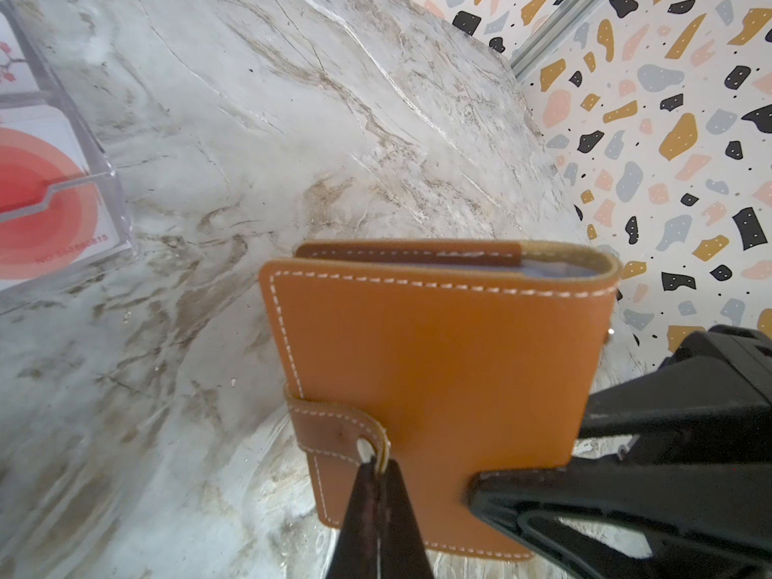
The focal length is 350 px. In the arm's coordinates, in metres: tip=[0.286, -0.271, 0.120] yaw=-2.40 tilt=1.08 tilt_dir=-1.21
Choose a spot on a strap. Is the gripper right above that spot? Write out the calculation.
Strap: pixel (330, 427)
Going straight down, the gripper lands at: (327, 489)
Gap right in the image ≈ -0.013 m
Gap up in the image ≈ 0.015 m
Image right, in the arm's axes = (cos(yaw), sin(yaw)) = (cos(-2.40), sin(-2.40)) = (-0.737, -0.675)
Image up, in the arm's axes = (-sin(yaw), cos(yaw)) = (0.675, -0.737)
Move = gap right · image right + gap up · image up = -0.013 · (-0.737, -0.675) + 0.015 · (0.675, -0.737) = (0.020, -0.002) m
New position = tip + move = (0.286, -0.271) + (0.020, -0.002) = (0.306, -0.273) m
Distance to move = √(0.020² + (-0.002)²) = 0.02010 m
Lined up (within 0.02 m)? 0.02010 ≥ 0.02, so no
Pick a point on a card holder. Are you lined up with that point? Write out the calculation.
Card holder: pixel (439, 360)
Going straight down, the gripper lands at: (327, 489)
Gap right in the image ≈ -0.005 m (measured in the arm's xy plane; from this camera angle, the point appears right of the landing spot)
Gap up in the image ≈ 0.025 m
Image right, in the arm's axes = (cos(yaw), sin(yaw)) = (cos(-2.40), sin(-2.40)) = (-0.737, -0.675)
Image up, in the arm's axes = (-sin(yaw), cos(yaw)) = (0.675, -0.737)
Move = gap right · image right + gap up · image up = -0.005 · (-0.737, -0.675) + 0.025 · (0.675, -0.737) = (0.021, -0.015) m
New position = tip + move = (0.286, -0.271) + (0.021, -0.015) = (0.307, -0.286) m
Distance to move = √(0.021² + (-0.015)²) = 0.026 m
Lined up (within 0.02 m)? 0.026 ≥ 0.02, so no
